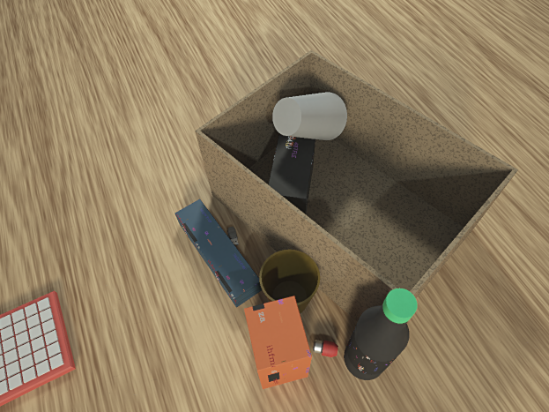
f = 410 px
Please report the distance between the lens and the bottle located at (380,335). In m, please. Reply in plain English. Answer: Around 0.448m.
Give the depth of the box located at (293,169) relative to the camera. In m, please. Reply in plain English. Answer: Roughly 0.687m.
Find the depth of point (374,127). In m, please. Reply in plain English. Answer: It's 0.713m away.
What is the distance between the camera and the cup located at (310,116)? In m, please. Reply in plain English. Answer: Around 0.639m.
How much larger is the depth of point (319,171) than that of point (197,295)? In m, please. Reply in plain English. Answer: Close to 0.123m.
